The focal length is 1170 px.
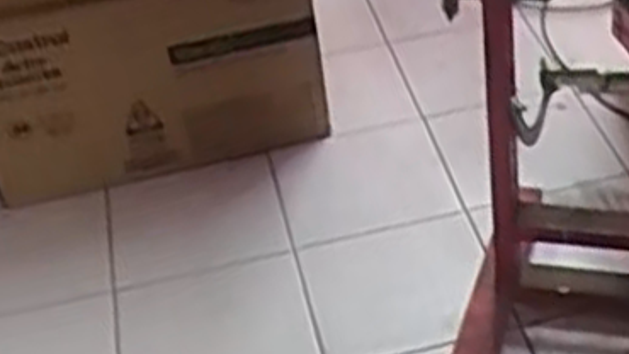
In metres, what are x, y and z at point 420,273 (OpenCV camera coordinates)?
(0.115, 0.105, 1.271)

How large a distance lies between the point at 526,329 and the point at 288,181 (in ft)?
1.333

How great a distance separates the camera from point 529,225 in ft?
3.946

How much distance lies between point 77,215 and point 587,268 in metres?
0.653

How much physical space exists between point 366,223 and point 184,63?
1.027ft

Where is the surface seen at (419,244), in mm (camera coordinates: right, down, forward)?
(119, 77, 1332)

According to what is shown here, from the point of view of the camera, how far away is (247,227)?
1408mm

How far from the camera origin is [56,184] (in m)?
1.543

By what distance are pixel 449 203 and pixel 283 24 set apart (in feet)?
0.967

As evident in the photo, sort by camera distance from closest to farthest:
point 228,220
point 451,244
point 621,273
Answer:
point 621,273 → point 451,244 → point 228,220

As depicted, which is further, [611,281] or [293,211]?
[293,211]

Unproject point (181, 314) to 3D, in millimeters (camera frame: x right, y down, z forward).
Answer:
(-145, 150, 1303)

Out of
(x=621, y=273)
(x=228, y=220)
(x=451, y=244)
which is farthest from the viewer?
(x=228, y=220)

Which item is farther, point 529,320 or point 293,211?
point 293,211

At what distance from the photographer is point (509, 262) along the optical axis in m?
1.227

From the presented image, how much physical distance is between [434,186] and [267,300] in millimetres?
267

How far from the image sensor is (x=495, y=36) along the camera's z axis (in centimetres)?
103.6

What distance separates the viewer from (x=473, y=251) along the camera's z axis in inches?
50.97

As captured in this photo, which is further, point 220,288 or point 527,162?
point 527,162

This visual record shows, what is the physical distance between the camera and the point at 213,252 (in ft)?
4.501

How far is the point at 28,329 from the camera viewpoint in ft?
4.373

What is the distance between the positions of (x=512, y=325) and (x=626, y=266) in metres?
0.134

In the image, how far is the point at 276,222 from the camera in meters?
1.404
